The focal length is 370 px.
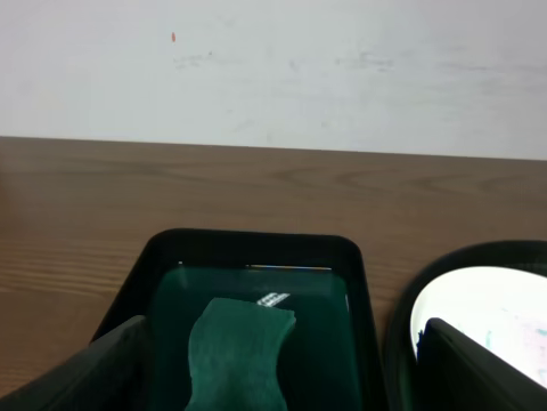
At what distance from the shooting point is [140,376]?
0.09m

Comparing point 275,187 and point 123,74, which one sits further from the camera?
point 123,74

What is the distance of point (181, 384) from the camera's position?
25.7 cm

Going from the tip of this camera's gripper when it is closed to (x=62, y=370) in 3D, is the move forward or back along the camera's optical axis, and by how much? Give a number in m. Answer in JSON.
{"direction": "back", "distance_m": 0.029}

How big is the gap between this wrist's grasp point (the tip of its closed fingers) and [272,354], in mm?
169

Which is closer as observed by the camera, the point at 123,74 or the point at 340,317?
the point at 340,317

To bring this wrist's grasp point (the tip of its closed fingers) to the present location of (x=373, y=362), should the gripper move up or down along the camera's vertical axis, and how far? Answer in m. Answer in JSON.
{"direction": "down", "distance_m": 0.076}

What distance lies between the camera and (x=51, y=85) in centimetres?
58.0

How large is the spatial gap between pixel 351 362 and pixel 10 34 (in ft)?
2.07

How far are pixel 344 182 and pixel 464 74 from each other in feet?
0.76

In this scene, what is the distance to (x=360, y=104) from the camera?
1.810 ft

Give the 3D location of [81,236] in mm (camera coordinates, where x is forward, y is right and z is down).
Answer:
(407, -208, 34)

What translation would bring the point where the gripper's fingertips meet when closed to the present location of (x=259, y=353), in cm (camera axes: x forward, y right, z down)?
(15.5, -1.2, 6.6)

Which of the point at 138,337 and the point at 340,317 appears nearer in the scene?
the point at 138,337

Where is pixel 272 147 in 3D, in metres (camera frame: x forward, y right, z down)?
(0.606, 0.000, -0.094)

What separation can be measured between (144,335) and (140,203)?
1.294ft

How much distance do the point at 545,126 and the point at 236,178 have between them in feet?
1.56

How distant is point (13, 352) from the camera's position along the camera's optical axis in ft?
0.93

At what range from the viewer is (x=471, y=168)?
549mm

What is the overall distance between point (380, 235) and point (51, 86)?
0.54 metres

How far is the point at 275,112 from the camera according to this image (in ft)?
1.87

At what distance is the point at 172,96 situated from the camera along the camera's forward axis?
1.870ft

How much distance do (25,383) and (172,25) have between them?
0.45 meters

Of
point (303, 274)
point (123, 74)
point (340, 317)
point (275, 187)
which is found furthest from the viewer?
point (123, 74)

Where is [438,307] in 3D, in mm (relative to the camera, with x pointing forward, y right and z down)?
(298, 135, 84)

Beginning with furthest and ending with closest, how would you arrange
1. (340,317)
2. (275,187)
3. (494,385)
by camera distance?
1. (275,187)
2. (340,317)
3. (494,385)

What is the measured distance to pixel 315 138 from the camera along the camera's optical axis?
23.13 inches
